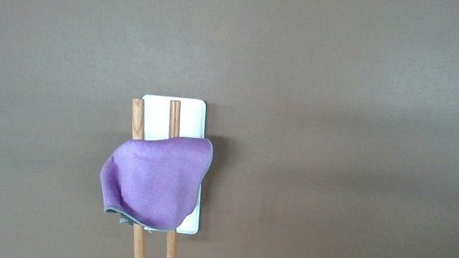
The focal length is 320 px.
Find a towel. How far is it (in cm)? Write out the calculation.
Pixel: (152, 178)
Opposite edges: (101, 183), (199, 183)
Span in the image = 199 - 101 = 98 px
Actual span: about 13.9 cm
Depth = focal length * actual span / span in the image = 320 * 13.9 / 98 = 45.4 cm
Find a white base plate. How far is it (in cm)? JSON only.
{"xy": [156, 105], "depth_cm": 52.5}
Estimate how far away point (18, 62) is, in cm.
51.9
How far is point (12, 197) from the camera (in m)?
0.57
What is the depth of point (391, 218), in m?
0.56
